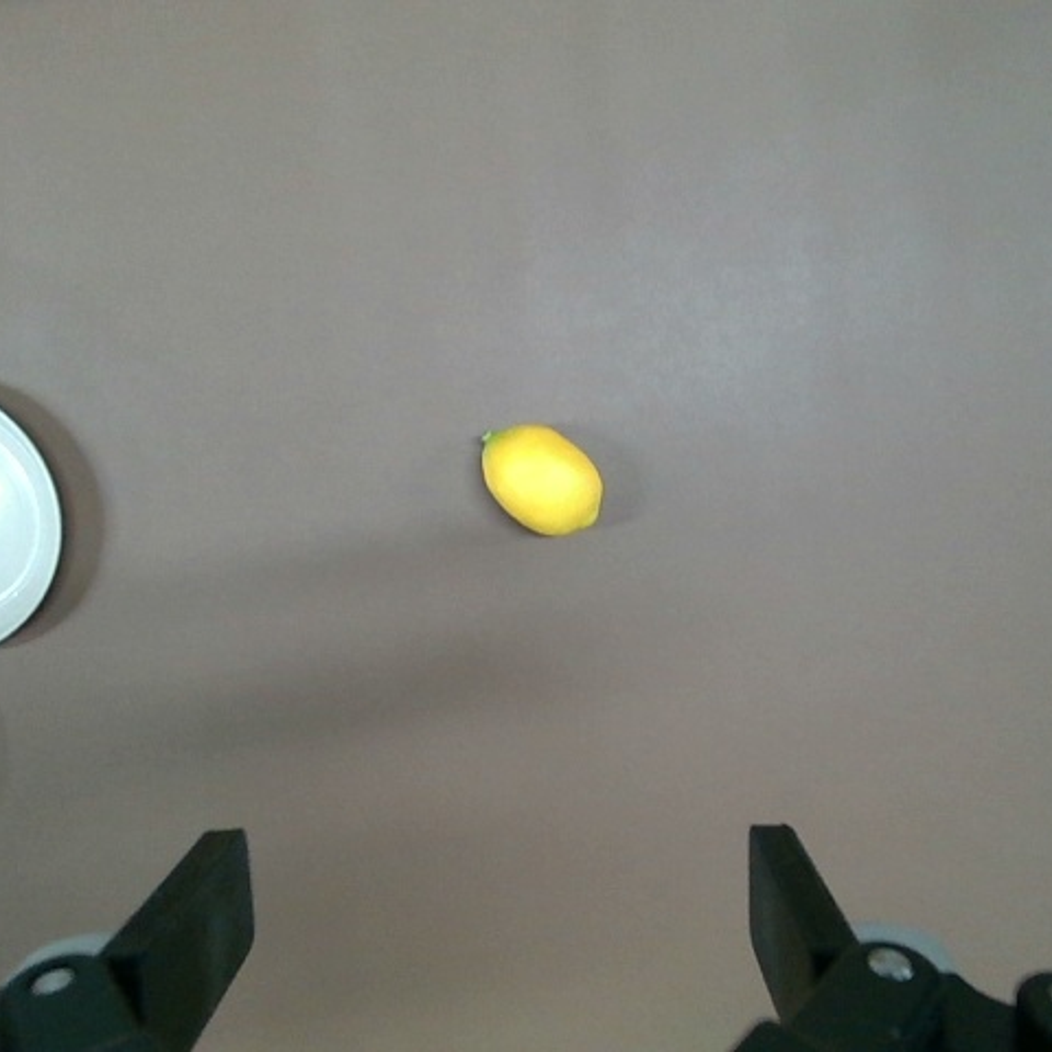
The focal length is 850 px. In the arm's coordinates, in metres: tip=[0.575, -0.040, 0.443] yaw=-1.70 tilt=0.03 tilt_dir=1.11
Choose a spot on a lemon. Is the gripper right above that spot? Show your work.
Lemon: at (540, 476)
Spot straight below the gripper: (552, 548)
Offset right in the image ≈ -0.006 m
Offset up in the image ≈ 0.053 m
Image right, in the arm's axes = (cos(yaw), sin(yaw)) = (cos(-1.70), sin(-1.70)) = (-0.129, -0.992)
Image up, in the arm's axes = (-sin(yaw), cos(yaw)) = (0.992, -0.129)
Move = offset right × image right + offset up × image up = -0.006 × (-0.129, -0.992) + 0.053 × (0.992, -0.129) = (0.053, -0.001) m
New position = tip + move = (0.575, -0.040) + (0.053, -0.001) = (0.628, -0.041) m
Length of the move = √(0.053² + (-0.001)²) = 0.053 m
Lined up (within 0.02 m)? 0.053 ≥ 0.02, so no
